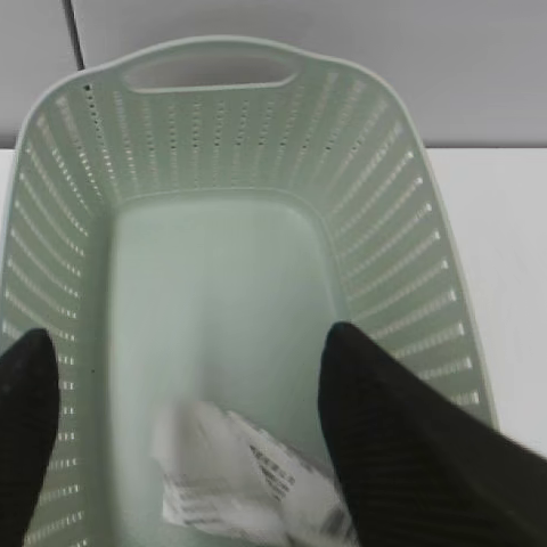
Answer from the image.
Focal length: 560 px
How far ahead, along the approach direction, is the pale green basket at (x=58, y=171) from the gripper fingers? about 119 mm
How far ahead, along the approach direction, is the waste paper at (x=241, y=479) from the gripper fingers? about 79 mm
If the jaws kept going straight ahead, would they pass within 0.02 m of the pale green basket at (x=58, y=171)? no
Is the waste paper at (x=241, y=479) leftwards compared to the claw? no
